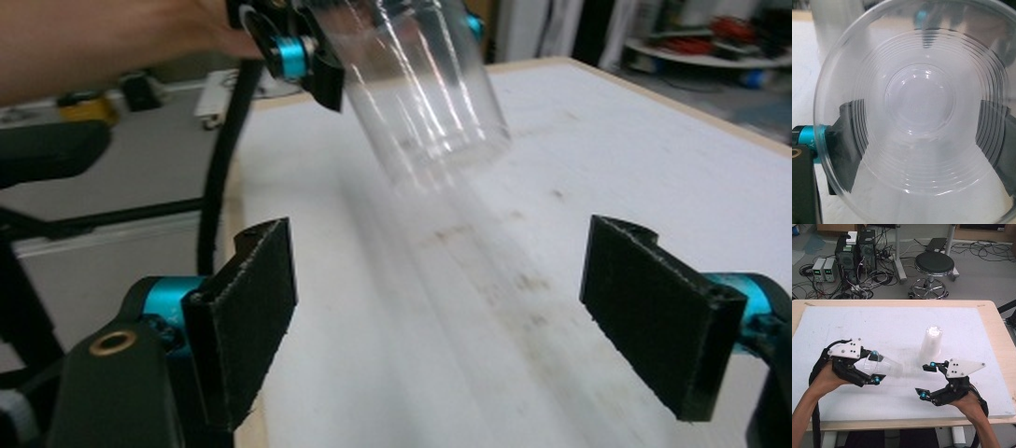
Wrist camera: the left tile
[request] Which has the larger distance to the camera, the point at x=565, y=148 or the held cup near x=420, y=95?
[reply] the point at x=565, y=148
[request] Which has the larger distance to the camera, the point at x=568, y=146 or the point at x=665, y=366?
[reply] the point at x=568, y=146
[request] Which has the larger distance to the camera, the point at x=333, y=348 or the point at x=161, y=66?
[reply] the point at x=161, y=66
[request] Which has the larger distance to the camera, the point at x=105, y=262 or the point at x=474, y=420?
[reply] the point at x=105, y=262
[request] what is distance between the point at x=565, y=148 and the held cup near x=420, y=95
A rough figure will do.
[reply] ~317 millimetres
